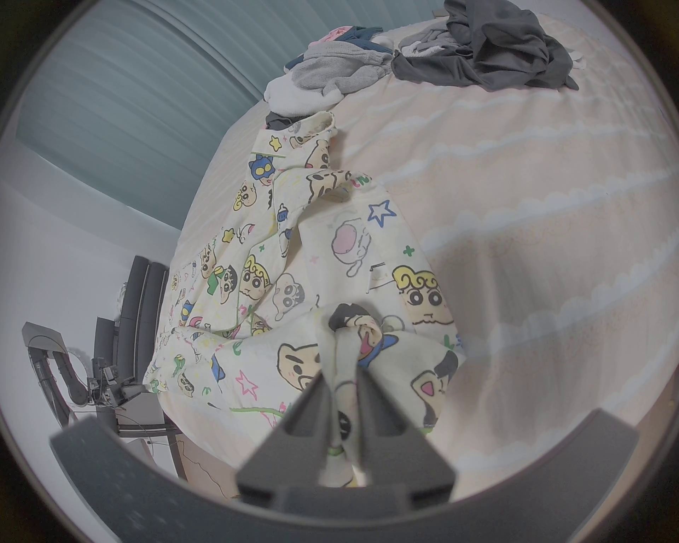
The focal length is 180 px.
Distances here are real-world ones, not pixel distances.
**need distance the spot at pixel (491, 293) to the spot at pixel (283, 397)
Tell me briefly.**
approx 0.147 m

**Please estimate how far the spot at pixel (312, 352) lies from the spot at pixel (490, 252). Tell me briefly.**
Approximately 0.128 m.

**Need depth of the spot at pixel (490, 252) from the camera. Tell me briefly.**
About 0.101 m.

